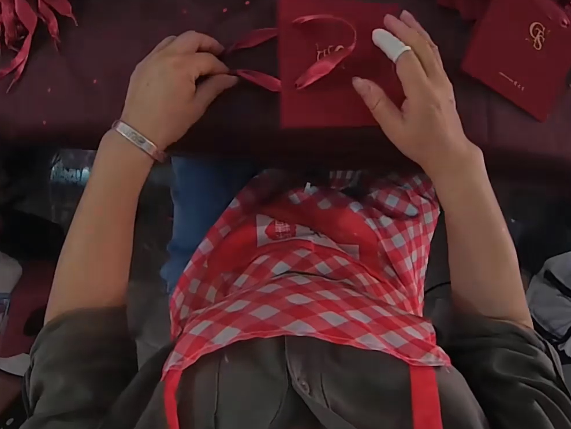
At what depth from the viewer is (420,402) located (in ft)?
0.61

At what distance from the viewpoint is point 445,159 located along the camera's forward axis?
11.43 inches

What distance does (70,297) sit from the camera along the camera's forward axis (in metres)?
0.28

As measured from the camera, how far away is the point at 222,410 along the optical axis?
0.19 meters

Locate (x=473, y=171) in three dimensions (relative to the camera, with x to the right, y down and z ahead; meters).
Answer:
(0.175, -0.039, 0.295)

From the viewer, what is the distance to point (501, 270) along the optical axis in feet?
0.97

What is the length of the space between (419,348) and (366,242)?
0.27 m

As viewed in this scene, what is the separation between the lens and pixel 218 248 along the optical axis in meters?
0.44

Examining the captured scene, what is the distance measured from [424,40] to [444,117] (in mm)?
77

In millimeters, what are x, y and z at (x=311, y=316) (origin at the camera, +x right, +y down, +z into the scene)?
(17, 70, 236)

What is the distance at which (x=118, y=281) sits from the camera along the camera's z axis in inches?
12.01

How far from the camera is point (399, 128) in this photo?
0.29 m

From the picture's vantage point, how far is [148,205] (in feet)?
4.12

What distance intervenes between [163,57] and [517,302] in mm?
412

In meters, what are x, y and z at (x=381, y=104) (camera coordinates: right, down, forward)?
(0.084, -0.096, 0.293)
